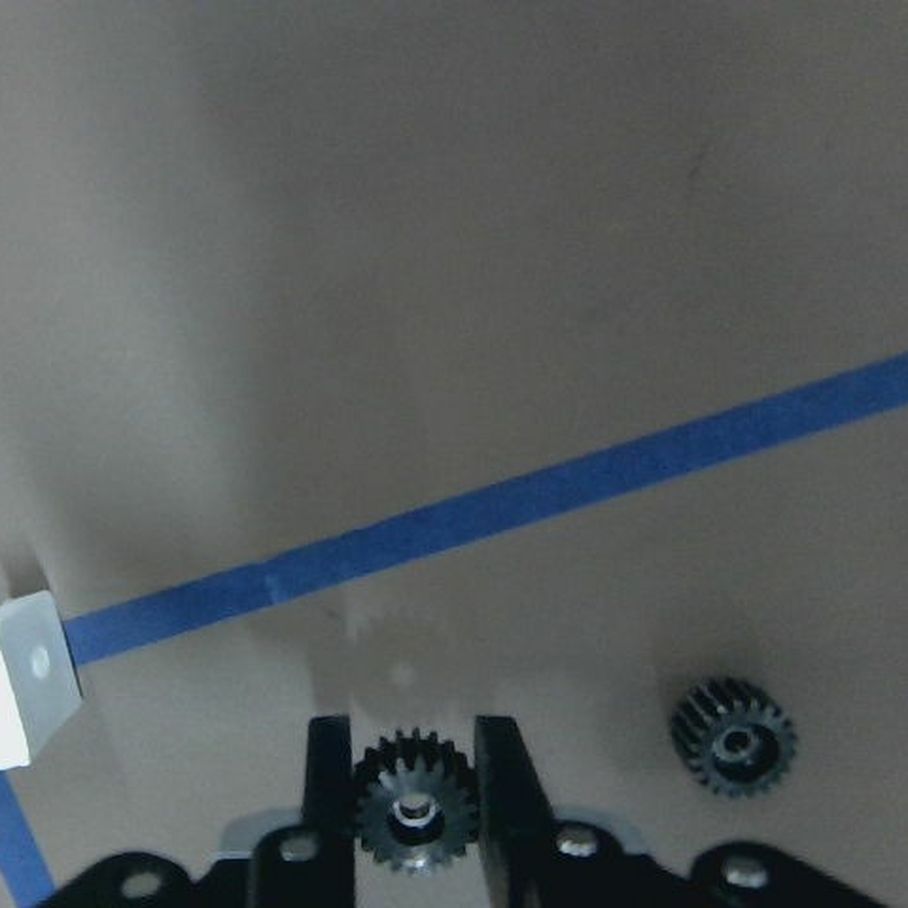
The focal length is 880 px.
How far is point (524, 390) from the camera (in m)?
0.168
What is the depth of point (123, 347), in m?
0.167
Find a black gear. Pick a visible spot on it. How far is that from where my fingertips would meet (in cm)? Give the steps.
Where the fingertips would meet: at (411, 772), depth ~ 16.0 cm
Black gear: at (736, 738), depth ~ 17.8 cm
Forward = object depth - fingertip depth = 17.8 - 16.0 = 1.8 cm
Right of the fingertips ~ 6.7 cm
Down from the fingertips ~ 0.0 cm
Straight-line distance = sqrt(forward**2 + right**2 + down**2) = sqrt(1.8**2 + 6.7**2 + 0.0**2) = 6.9 cm
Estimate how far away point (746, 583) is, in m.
0.176
